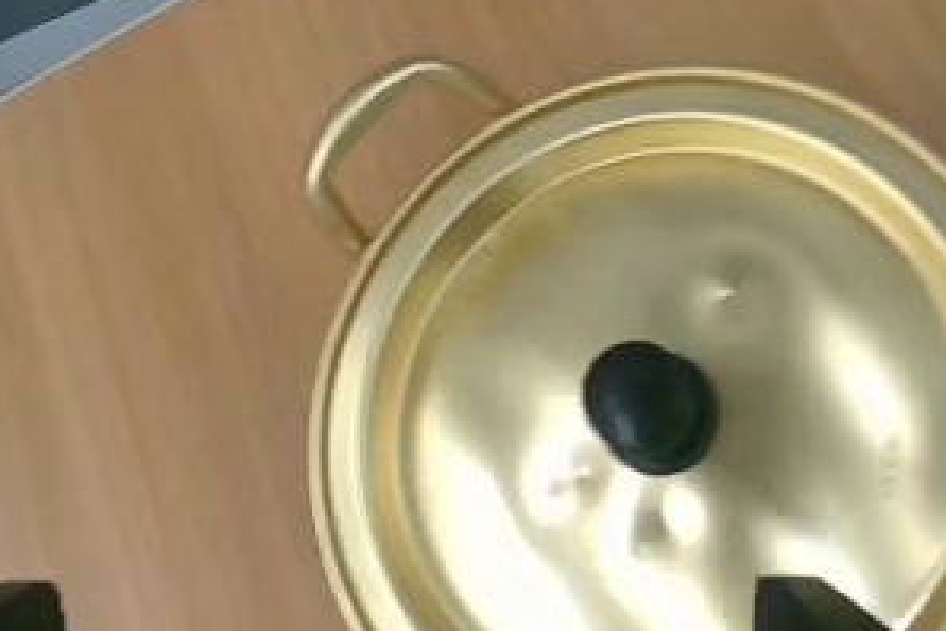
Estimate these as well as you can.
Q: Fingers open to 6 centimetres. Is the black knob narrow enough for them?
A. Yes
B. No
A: A
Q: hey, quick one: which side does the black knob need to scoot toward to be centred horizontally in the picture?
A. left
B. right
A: A
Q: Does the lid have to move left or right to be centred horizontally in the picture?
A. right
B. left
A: B
